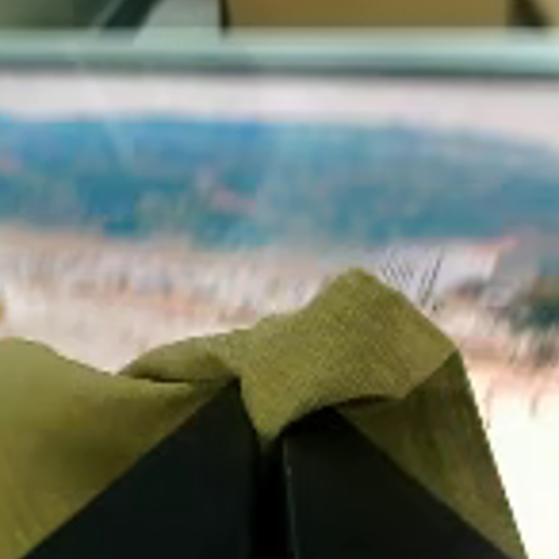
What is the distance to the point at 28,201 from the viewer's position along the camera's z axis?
41.66 inches

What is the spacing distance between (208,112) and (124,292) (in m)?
0.305

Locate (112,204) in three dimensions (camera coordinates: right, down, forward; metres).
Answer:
(-0.193, -0.086, 1.012)

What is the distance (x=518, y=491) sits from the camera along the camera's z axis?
0.654 metres

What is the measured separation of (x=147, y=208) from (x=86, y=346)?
7.95 inches

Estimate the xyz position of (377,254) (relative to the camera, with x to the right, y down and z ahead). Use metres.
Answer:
(0.095, -0.024, 0.857)

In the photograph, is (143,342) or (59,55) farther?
(59,55)

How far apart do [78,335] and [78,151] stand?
12.76 inches

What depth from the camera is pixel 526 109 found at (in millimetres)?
960

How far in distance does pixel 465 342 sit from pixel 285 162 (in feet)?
1.101

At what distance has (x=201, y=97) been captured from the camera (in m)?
1.126

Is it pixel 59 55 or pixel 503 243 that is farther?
pixel 59 55

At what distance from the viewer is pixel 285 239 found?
2.964 ft

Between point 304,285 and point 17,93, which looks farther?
point 17,93

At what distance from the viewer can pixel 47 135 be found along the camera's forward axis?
115.0 cm

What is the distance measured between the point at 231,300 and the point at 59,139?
41.7cm

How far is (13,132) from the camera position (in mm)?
1177

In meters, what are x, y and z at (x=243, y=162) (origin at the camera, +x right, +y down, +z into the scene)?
(-0.042, -0.135, 1.011)

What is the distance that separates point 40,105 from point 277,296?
1.803ft

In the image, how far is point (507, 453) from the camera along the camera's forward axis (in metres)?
0.677

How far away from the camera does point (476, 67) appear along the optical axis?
1.020 metres
